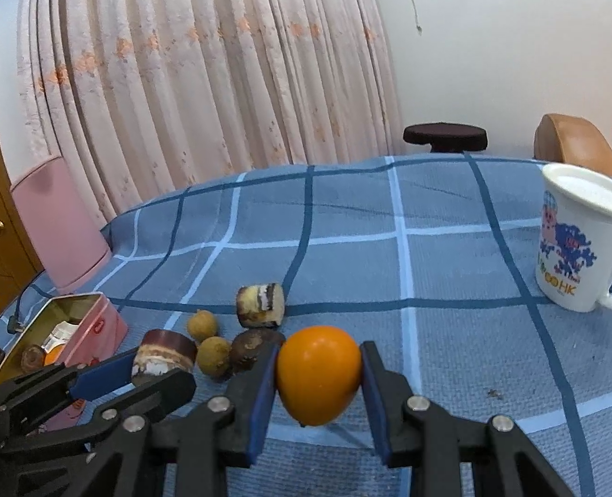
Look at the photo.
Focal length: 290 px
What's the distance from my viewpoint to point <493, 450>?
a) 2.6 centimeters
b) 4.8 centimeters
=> b
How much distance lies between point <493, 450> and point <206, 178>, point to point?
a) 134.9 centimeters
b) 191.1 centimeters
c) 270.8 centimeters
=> a
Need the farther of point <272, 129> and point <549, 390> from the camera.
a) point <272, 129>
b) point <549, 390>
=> a
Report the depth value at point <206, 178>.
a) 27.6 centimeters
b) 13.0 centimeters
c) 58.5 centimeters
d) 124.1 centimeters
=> d
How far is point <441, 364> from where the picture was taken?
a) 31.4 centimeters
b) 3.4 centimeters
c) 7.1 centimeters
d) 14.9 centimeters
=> d
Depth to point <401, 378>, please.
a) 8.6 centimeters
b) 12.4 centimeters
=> a
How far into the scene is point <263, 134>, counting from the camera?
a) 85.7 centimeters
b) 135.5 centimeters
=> b
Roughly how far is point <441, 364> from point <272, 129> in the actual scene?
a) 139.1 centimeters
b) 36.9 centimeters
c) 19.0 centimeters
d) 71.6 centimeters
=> a
